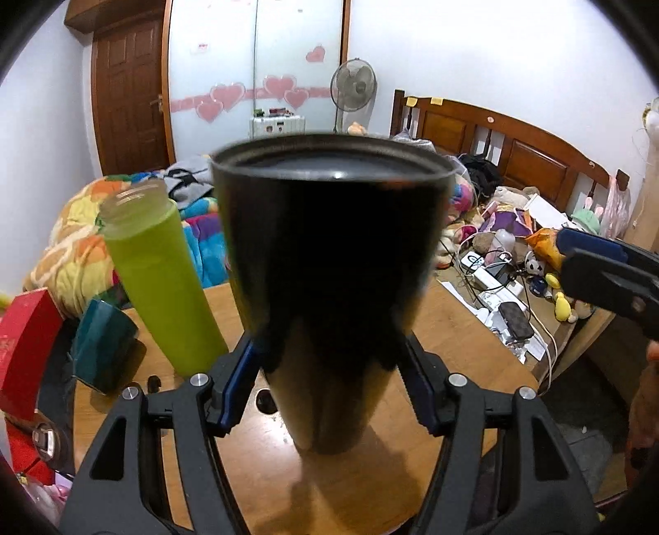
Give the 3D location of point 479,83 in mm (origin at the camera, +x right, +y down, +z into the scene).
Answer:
(774, -947, 877)

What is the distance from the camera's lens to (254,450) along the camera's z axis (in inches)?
6.32

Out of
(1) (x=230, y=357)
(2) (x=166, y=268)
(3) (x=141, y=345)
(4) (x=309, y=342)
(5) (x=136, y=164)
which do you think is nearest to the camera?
(4) (x=309, y=342)

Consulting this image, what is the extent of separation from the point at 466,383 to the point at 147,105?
286.2 cm

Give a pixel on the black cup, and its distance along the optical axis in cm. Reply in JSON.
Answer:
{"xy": [330, 268], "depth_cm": 4.7}

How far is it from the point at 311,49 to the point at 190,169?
1767 millimetres

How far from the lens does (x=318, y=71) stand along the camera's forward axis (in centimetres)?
172.1

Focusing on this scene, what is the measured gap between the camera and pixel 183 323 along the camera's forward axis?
0.17 m

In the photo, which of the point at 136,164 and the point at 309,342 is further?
the point at 136,164

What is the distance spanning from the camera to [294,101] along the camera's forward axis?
182.4cm

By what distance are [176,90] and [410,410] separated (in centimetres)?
226.1

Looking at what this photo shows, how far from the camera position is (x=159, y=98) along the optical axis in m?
1.61

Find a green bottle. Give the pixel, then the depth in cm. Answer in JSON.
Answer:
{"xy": [161, 284], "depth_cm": 14.5}

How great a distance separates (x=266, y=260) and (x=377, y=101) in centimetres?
206.2

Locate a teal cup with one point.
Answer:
[103,342]

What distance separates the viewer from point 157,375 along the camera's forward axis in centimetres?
20.3

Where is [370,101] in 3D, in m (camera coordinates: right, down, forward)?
(0.326, -1.315, 1.694)

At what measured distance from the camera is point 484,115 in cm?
92.8

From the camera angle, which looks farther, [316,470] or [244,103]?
[244,103]

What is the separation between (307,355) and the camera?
65mm
